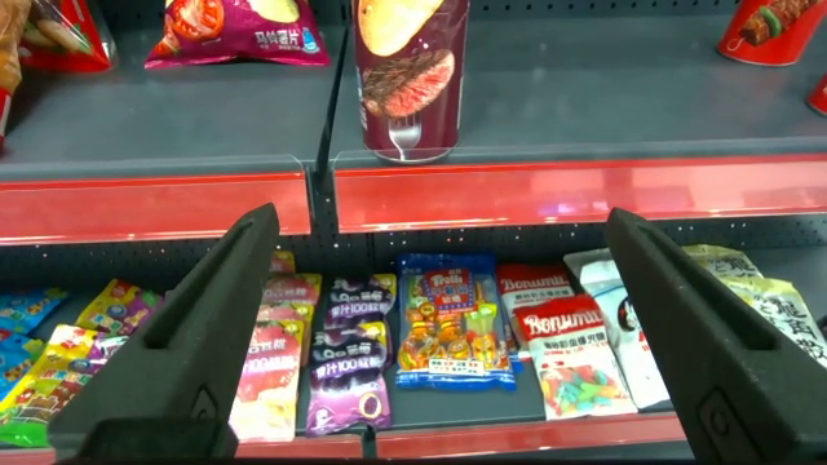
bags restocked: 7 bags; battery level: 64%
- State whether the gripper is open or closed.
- The gripper is open.
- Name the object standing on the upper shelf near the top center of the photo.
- It is a dark red canister of snacks, probably potato chips.
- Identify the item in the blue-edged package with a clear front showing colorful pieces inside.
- It is a bag of Trolli gummy candy.
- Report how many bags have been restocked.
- 7 bags
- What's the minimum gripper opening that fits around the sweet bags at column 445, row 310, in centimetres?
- 15.4 cm.
